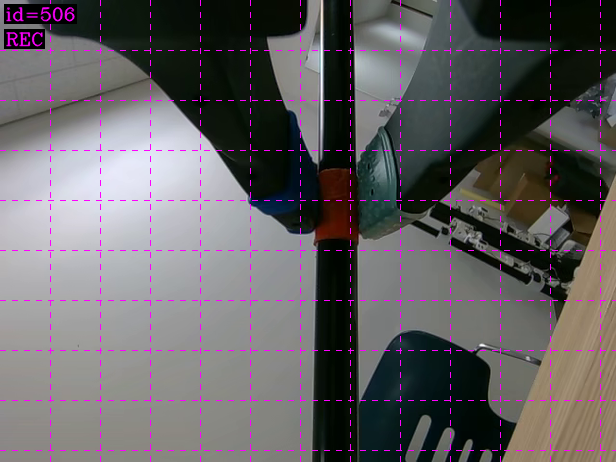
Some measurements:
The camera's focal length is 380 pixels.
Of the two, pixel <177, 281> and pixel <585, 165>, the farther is pixel <585, 165>.
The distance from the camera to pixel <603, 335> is 36.2 centimetres.
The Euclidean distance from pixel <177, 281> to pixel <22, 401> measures 48.7 centimetres.
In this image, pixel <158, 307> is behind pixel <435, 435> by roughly 26.1 centimetres.
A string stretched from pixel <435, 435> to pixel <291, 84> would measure 222.3 centimetres.
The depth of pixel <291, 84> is 249.0 centimetres.
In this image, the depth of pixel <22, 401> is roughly 82.4 centimetres.
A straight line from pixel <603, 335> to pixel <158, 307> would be 103.9 centimetres long.
